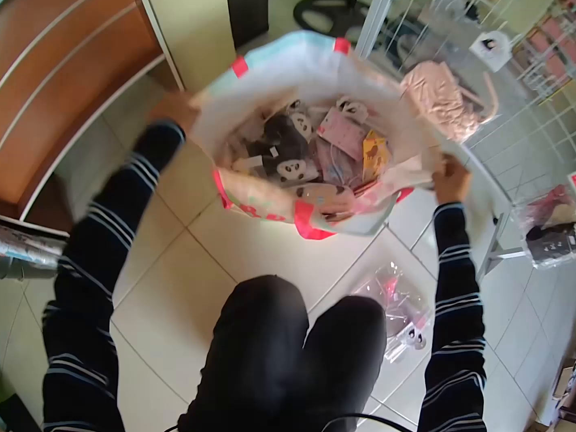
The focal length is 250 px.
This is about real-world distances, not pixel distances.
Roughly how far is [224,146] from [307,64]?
0.255m

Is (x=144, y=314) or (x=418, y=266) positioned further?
(x=418, y=266)

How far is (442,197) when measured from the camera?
31.5 cm

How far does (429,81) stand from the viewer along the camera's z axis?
1.238 ft

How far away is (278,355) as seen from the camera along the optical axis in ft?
1.084

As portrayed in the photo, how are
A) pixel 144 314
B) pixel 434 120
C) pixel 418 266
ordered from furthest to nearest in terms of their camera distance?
pixel 418 266, pixel 144 314, pixel 434 120

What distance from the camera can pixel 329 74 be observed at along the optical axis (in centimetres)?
45.6

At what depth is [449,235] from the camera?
31.4 centimetres

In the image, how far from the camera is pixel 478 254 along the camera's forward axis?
748mm

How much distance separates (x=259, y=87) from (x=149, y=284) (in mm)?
566

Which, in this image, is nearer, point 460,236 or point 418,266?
point 460,236

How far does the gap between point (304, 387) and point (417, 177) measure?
0.400m

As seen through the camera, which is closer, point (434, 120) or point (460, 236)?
point (460, 236)

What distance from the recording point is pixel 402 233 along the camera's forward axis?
679 millimetres

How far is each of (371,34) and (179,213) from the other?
659 mm

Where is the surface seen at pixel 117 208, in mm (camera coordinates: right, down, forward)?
(-201, -10, 244)

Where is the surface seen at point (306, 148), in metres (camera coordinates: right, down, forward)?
(0.042, -0.153, 0.550)

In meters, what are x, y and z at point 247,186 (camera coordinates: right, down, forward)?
(-0.064, -0.045, 0.384)

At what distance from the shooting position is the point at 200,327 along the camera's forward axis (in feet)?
1.869

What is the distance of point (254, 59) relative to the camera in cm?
35.8

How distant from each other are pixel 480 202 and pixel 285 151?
76.6 cm

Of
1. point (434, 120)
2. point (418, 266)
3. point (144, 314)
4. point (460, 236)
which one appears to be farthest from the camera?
point (418, 266)

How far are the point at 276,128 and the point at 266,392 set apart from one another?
528 mm
